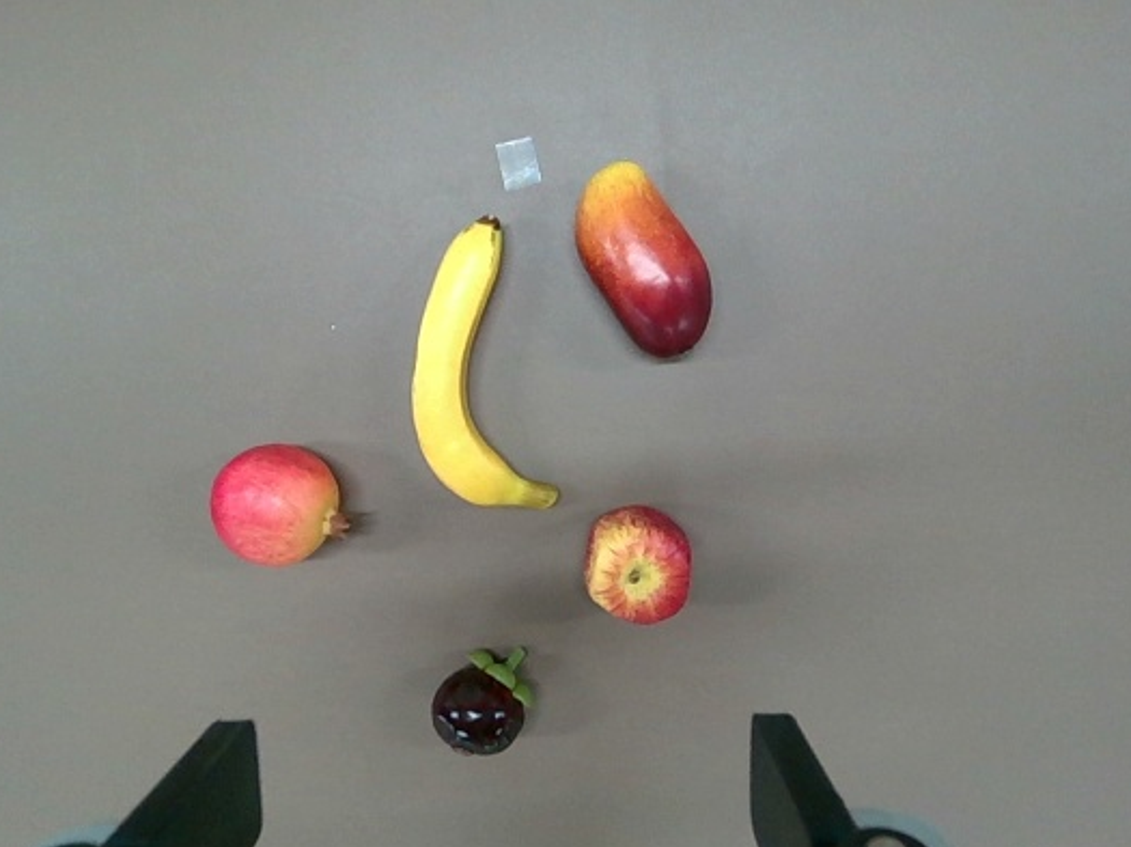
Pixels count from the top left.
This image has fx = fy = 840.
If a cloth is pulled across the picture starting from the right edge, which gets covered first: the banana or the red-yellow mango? the red-yellow mango
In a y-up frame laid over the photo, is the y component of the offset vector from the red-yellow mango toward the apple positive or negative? negative
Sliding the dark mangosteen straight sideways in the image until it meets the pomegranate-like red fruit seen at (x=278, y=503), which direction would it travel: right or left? left
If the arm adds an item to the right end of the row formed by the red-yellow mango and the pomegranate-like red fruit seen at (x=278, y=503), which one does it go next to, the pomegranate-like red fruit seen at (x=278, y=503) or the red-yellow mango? the red-yellow mango
